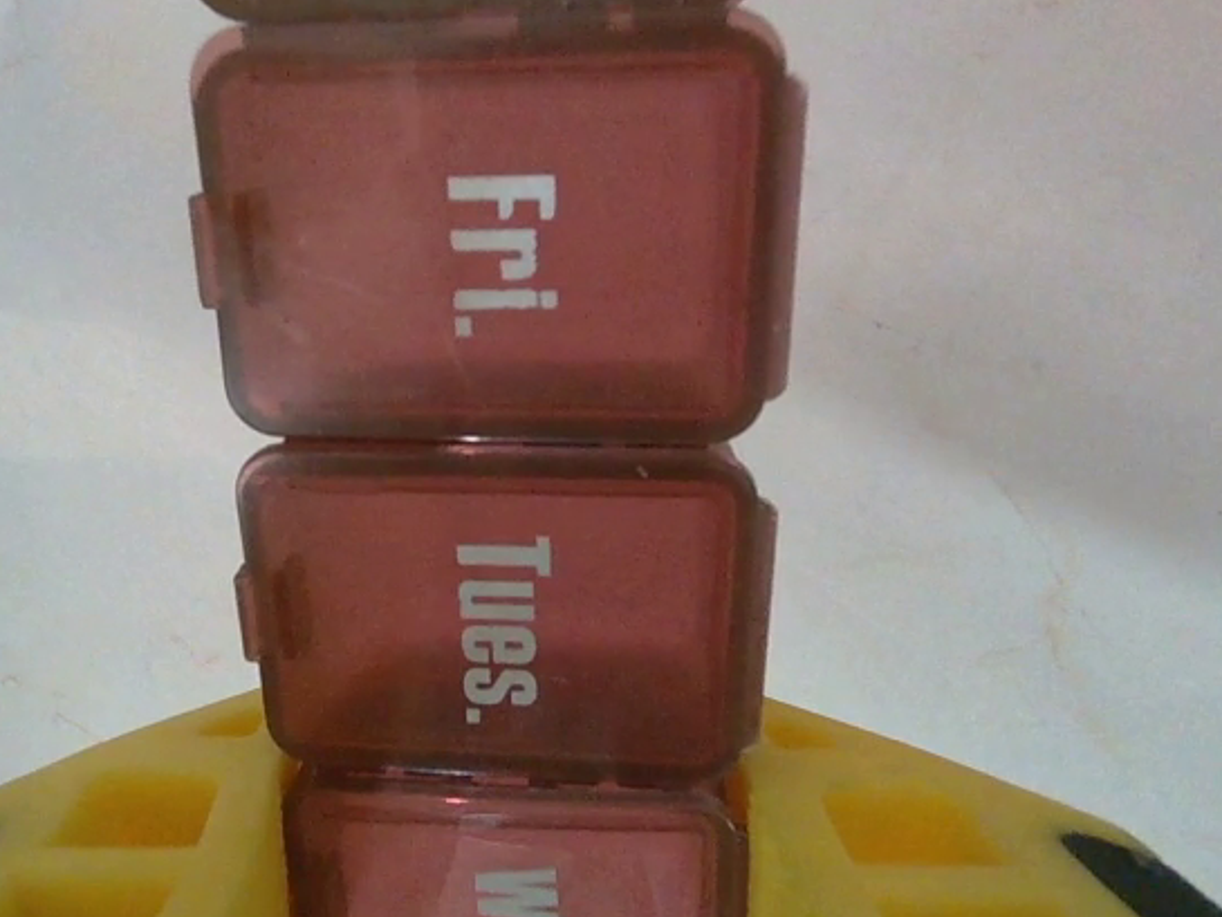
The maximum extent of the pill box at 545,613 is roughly 4.3 centimeters.
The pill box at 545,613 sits 6.9 centimeters from the camera.
